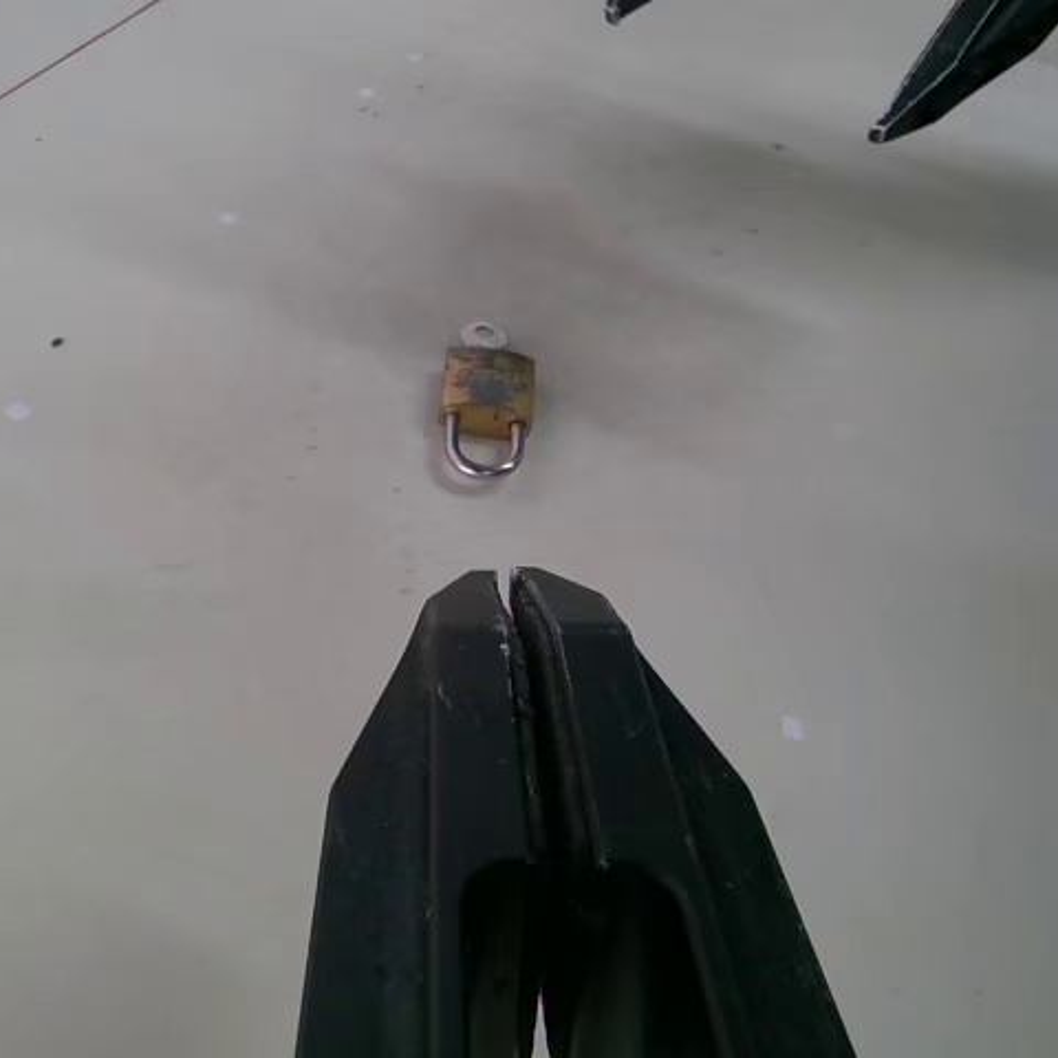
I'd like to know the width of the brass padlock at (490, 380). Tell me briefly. The brass padlock at (490, 380) has a width of 2.2 centimetres.
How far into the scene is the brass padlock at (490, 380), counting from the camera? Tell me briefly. The brass padlock at (490, 380) is at a depth of 21.7 centimetres.
